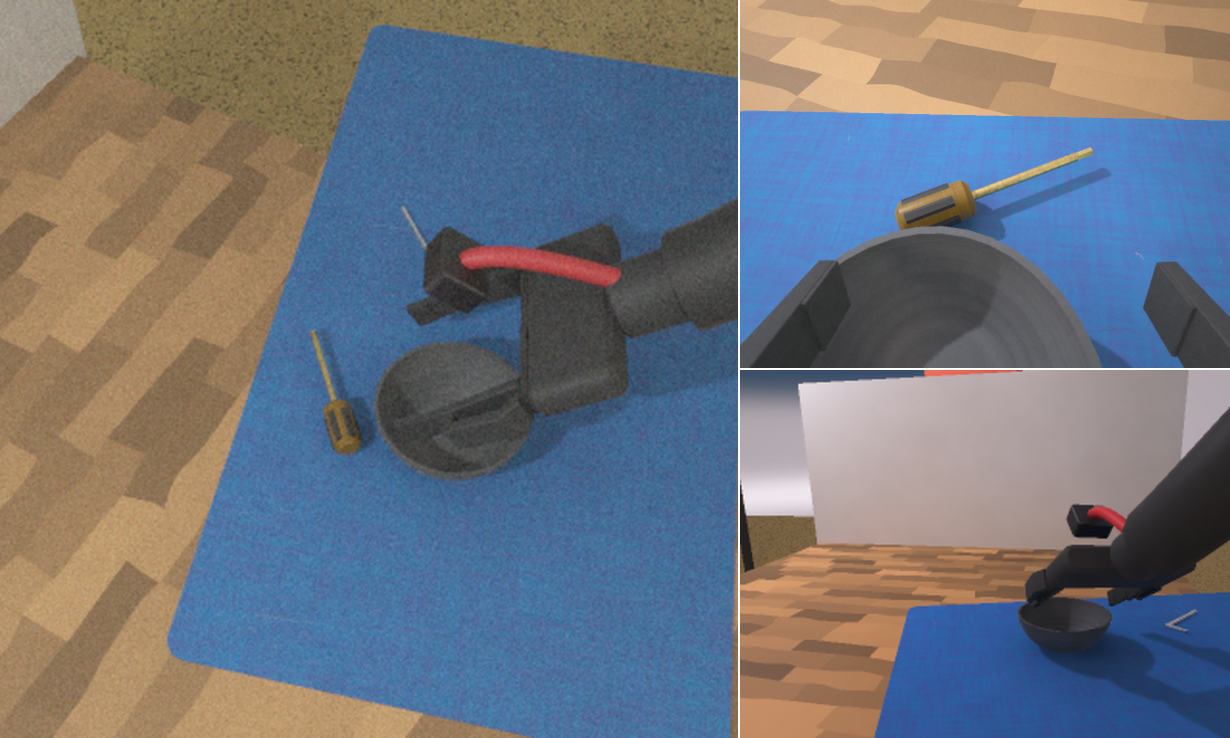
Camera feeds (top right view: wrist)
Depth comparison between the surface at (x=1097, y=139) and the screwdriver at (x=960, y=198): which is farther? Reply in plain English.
The surface at (x=1097, y=139) lies farther out.

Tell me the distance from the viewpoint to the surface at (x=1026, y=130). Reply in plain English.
It's about 18.9 cm away.

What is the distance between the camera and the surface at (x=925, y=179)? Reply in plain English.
17.7 cm, roughly.

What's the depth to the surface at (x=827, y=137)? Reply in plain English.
The surface at (x=827, y=137) sits about 20.4 cm away.

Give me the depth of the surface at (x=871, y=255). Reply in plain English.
11.3 cm or so.

